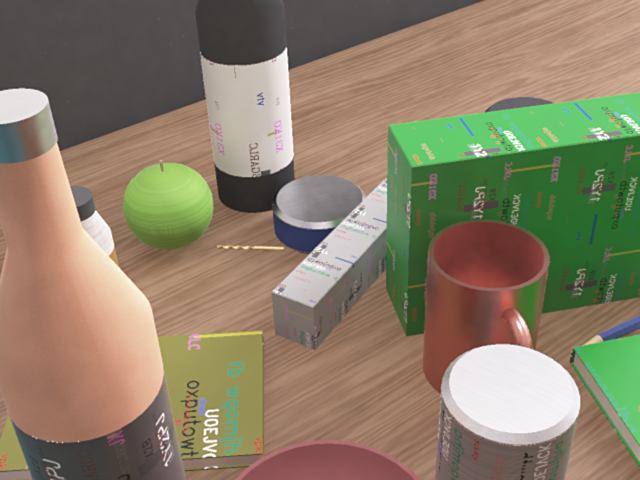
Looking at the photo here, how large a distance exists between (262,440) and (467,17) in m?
0.795

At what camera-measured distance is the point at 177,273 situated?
728mm

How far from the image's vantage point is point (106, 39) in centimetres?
90.4

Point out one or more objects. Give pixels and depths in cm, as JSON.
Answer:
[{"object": "can", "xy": [312, 209], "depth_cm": 73.8}, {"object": "box", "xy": [333, 274], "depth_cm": 64.8}]

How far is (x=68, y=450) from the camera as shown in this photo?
1.274ft

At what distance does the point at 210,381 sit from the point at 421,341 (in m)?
0.164

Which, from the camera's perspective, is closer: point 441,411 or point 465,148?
point 441,411

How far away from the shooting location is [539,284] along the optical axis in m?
0.544

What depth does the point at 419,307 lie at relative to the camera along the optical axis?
637 millimetres

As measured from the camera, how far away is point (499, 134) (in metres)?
0.593

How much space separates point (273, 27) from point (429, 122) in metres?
0.178

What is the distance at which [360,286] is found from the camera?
68.4 centimetres

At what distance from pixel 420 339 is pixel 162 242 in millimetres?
238

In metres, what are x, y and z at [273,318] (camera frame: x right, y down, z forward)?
(-0.037, 0.063, 0.676)

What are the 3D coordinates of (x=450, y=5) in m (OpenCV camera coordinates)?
(0.187, -0.337, 1.212)

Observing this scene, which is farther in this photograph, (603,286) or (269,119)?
(269,119)

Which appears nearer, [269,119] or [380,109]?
[269,119]

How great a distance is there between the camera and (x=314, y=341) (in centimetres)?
63.9
